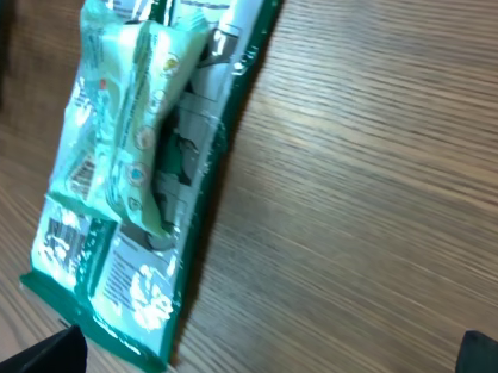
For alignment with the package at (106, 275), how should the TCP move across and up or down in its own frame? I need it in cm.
10.7 left; 7.2 down

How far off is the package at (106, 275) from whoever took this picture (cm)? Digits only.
24.8

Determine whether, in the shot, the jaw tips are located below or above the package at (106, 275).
below

